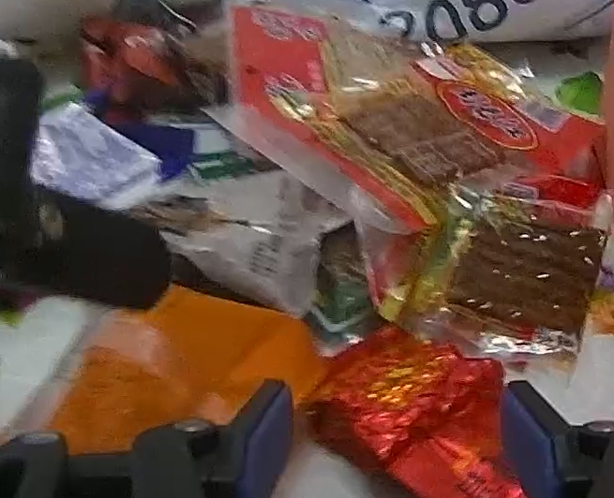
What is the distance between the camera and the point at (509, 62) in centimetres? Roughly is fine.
40 centimeters
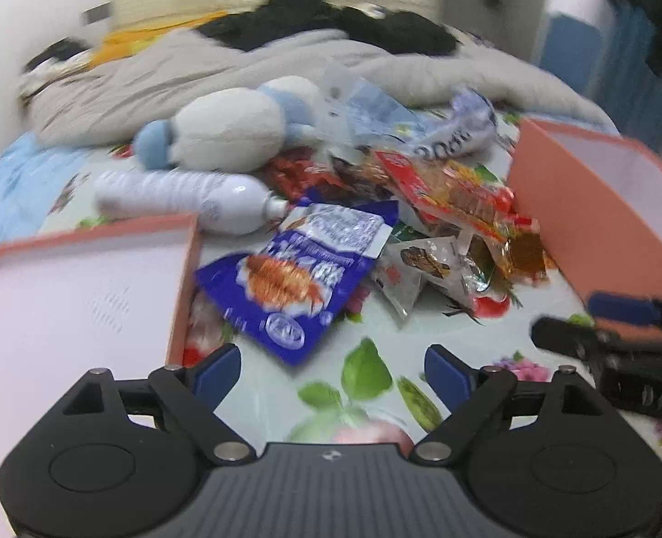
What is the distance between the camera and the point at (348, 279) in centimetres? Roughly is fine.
27 centimeters
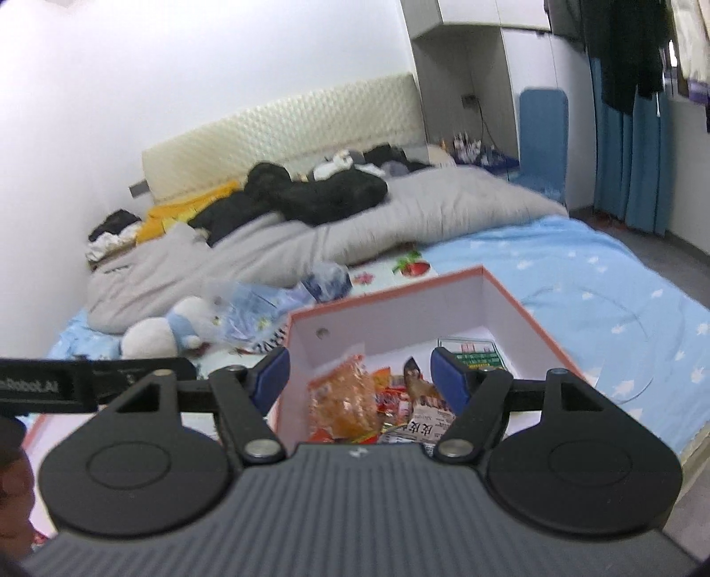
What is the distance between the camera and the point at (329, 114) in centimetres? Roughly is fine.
181 centimeters
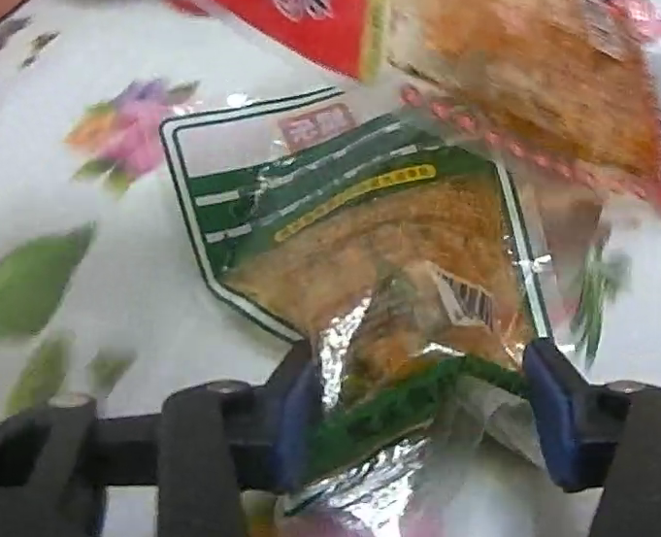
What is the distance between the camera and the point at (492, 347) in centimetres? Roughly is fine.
14 centimeters
